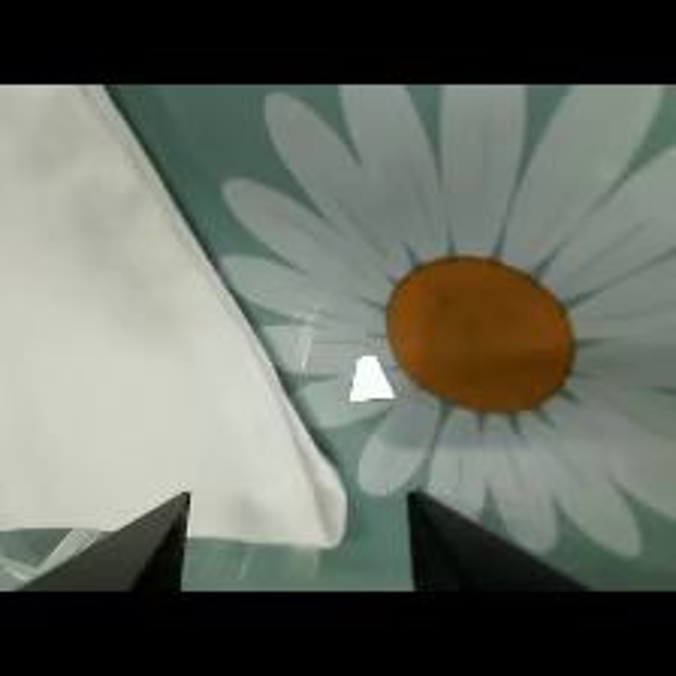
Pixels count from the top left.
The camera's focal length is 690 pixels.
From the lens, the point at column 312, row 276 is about 15.9 centimeters away.
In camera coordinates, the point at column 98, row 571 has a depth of 13.8 centimeters.
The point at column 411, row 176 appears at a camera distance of 13.4 centimeters.
